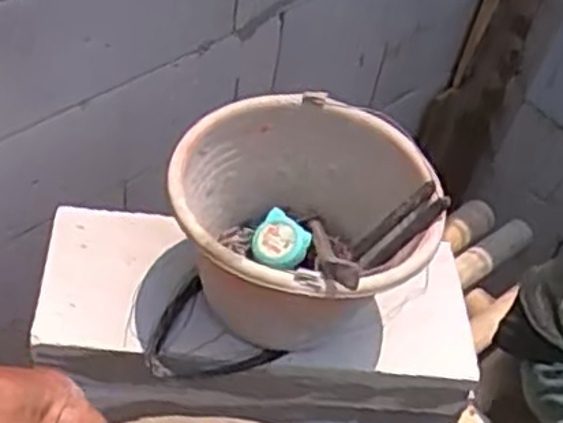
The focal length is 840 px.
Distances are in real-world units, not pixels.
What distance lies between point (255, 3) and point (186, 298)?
48.2cm

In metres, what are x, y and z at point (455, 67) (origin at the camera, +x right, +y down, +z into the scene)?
(0.404, -0.335, 1.981)

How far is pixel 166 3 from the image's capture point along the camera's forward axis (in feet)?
3.680

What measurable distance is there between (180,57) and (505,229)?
0.906m

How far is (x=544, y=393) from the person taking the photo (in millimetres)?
1311

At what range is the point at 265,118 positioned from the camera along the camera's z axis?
98.1cm

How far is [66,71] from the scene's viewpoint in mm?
1074

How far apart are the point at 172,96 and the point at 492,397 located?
97.4 centimetres

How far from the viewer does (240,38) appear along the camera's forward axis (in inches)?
50.67

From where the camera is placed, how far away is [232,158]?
100.5 cm

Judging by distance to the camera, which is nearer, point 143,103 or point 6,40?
point 6,40

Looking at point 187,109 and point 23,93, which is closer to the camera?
point 23,93

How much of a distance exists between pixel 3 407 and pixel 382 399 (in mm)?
715

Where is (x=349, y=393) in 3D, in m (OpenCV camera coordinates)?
(0.083, 0.224, 1.043)

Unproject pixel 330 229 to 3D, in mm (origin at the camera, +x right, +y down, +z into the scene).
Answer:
(62, 23, 1070)

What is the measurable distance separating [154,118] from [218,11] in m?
0.195

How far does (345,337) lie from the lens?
1.012m

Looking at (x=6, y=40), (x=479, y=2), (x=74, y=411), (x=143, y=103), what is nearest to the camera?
(x=74, y=411)

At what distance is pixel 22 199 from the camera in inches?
46.52

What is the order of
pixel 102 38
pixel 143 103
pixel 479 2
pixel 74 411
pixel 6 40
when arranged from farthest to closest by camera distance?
pixel 479 2
pixel 143 103
pixel 102 38
pixel 6 40
pixel 74 411

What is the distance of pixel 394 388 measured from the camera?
1.041 metres

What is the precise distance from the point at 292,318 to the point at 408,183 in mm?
211
